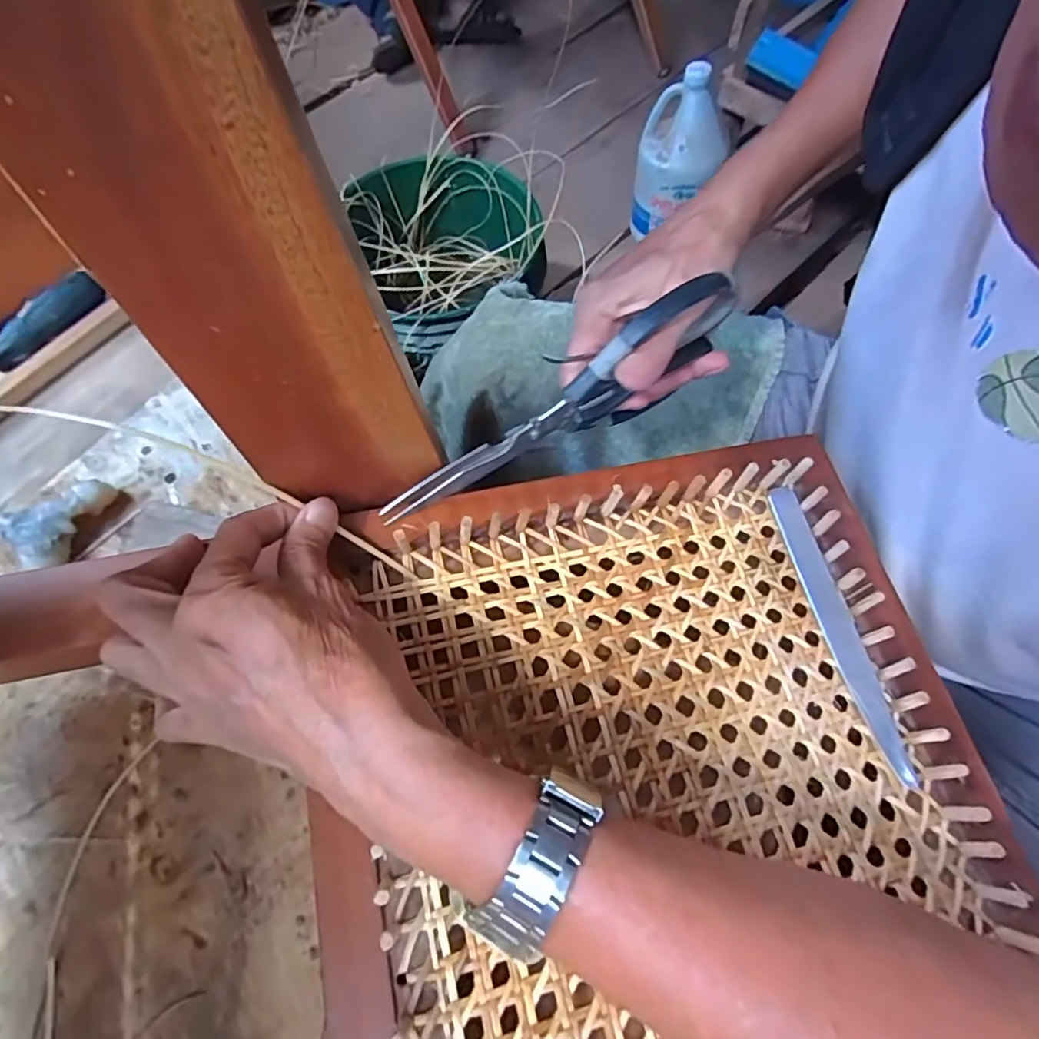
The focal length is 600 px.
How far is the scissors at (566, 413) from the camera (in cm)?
31.1
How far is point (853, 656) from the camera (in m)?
0.295
